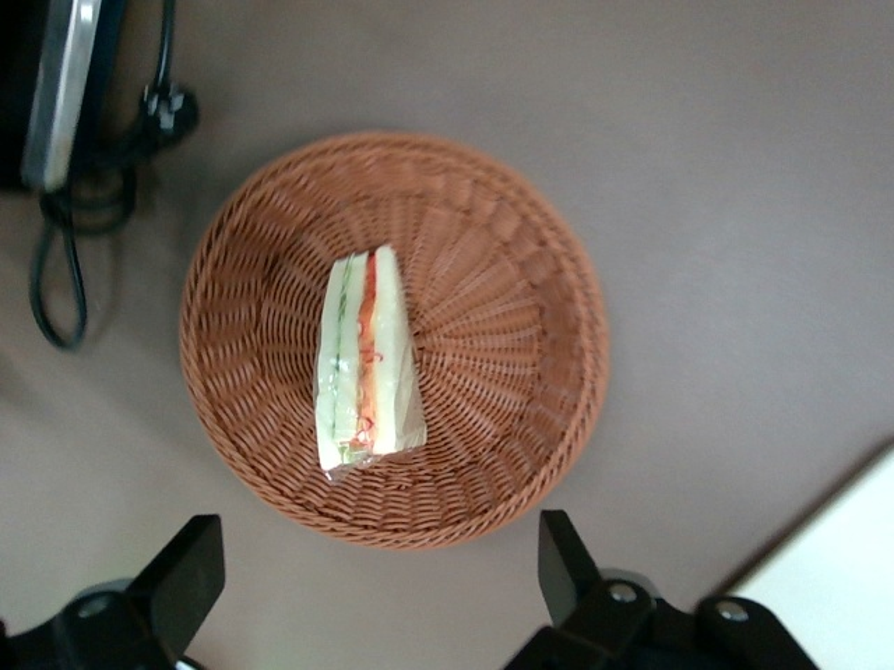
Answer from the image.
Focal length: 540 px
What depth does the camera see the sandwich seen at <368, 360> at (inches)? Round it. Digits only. 13
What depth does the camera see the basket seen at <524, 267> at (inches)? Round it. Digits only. 15
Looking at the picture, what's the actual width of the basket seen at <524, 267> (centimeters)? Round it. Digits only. 29
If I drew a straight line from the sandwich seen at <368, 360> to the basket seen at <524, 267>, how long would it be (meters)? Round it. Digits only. 0.13
